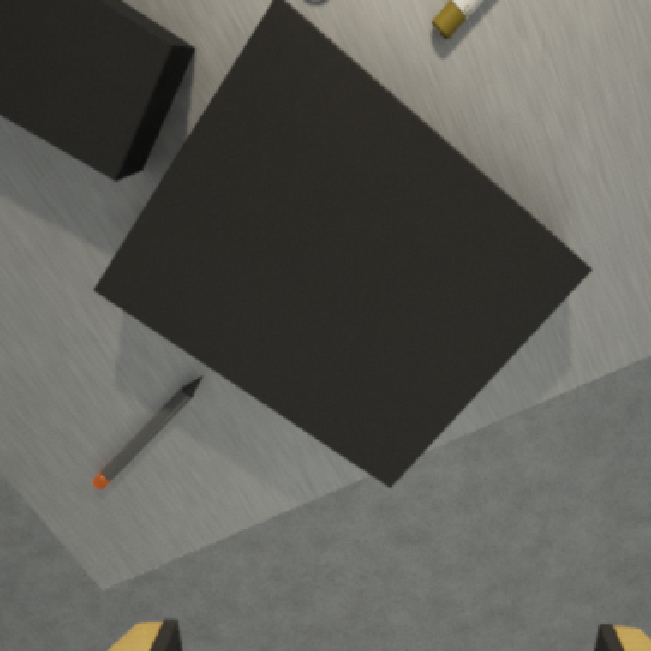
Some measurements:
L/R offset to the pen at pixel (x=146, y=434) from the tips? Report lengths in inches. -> 6.6 inches to the left
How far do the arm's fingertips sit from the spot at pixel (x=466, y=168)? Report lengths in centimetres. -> 28.2 centimetres
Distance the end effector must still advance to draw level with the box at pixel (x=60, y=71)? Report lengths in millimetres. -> 284 millimetres
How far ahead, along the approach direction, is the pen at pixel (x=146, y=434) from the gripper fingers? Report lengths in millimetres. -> 326 millimetres
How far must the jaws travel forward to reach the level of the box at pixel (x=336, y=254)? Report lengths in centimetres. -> 27.4 centimetres
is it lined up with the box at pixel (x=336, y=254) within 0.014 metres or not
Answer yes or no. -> no
